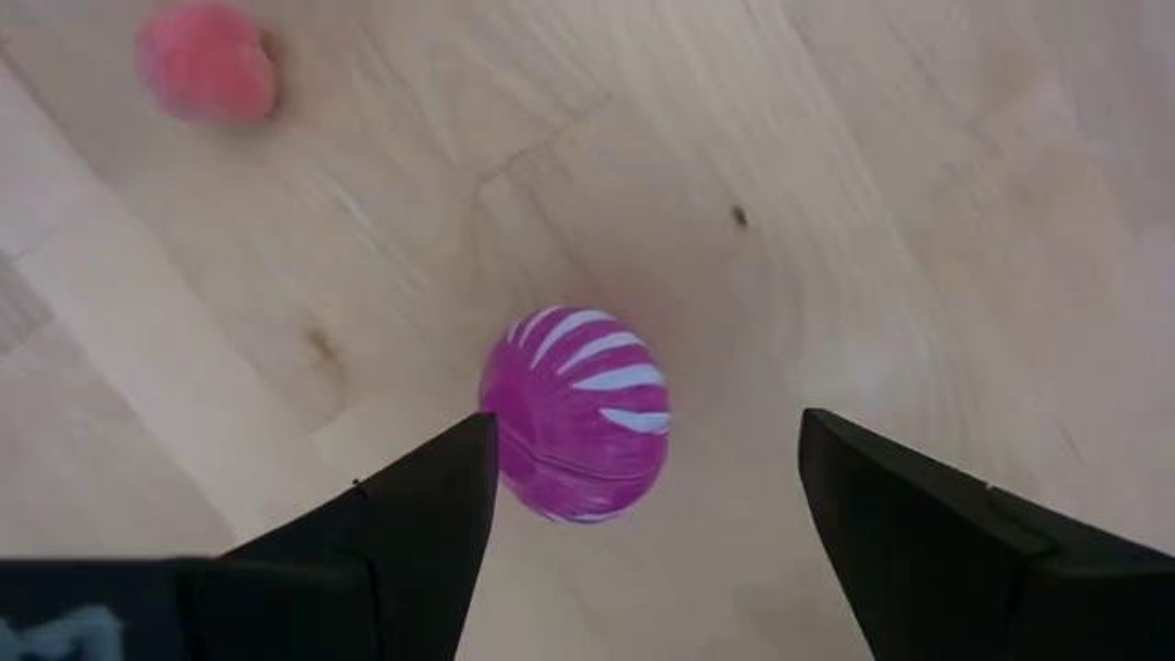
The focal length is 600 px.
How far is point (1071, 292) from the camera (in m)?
0.16
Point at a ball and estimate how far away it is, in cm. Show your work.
Position in the image: (573, 382)
Opposite edges: (549, 309), (608, 518)
Size in pixels = √((608 − 549)² + (518 − 309)²) = 217 px
Physical size ≈ 4.9 cm
Depth = focal length × physical size ÷ size in pixels = 600 × 4.9 ÷ 217 = 13.5 cm
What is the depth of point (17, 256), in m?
0.19
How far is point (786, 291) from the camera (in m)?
0.17
